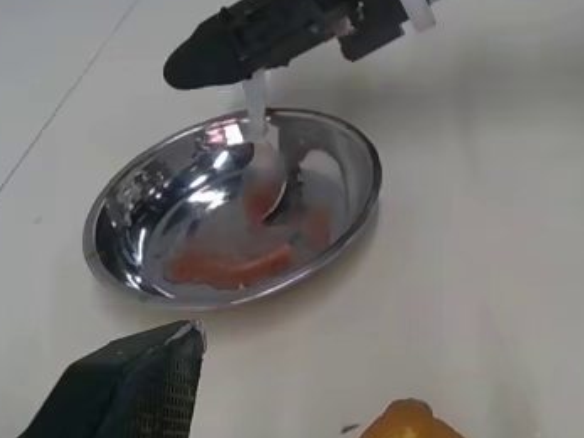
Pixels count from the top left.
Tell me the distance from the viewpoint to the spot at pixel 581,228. 27.0 cm
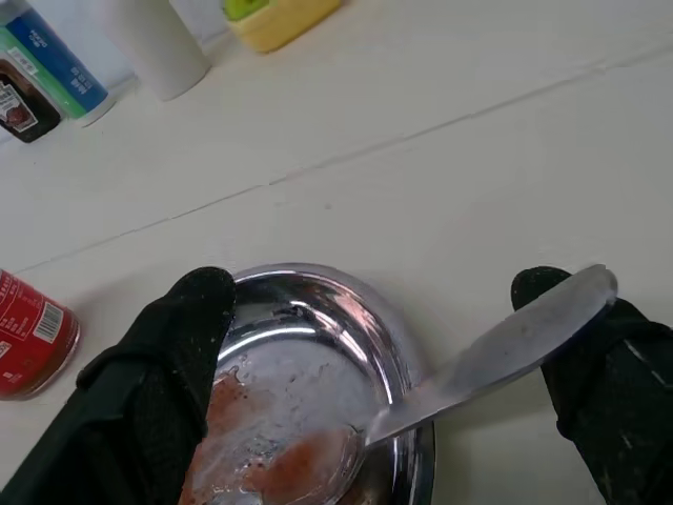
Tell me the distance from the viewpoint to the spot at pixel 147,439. 6.3 cm
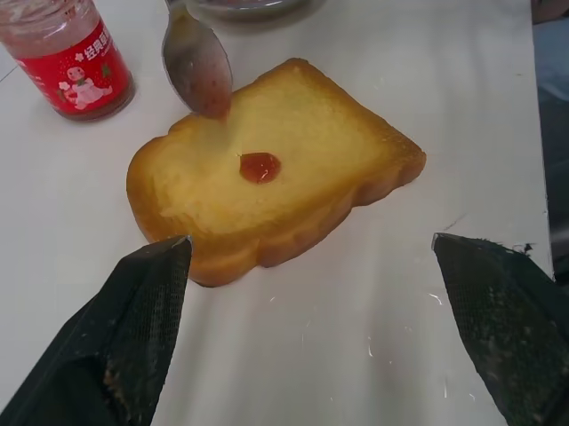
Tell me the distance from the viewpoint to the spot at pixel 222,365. 14.7 cm
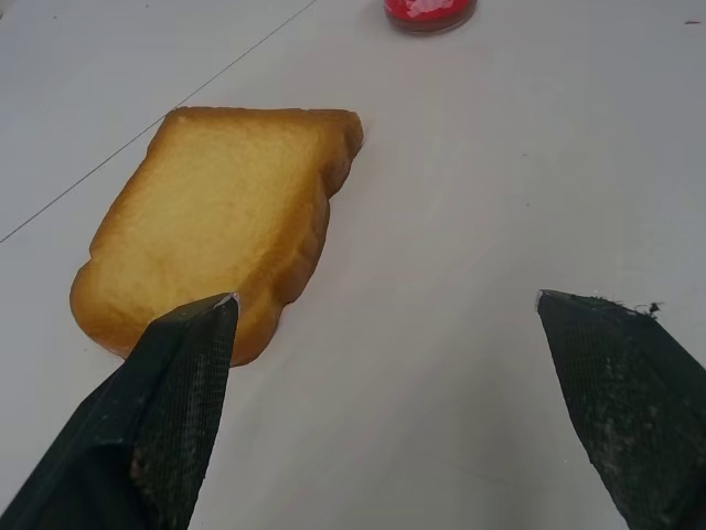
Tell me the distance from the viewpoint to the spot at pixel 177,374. 6.7 cm
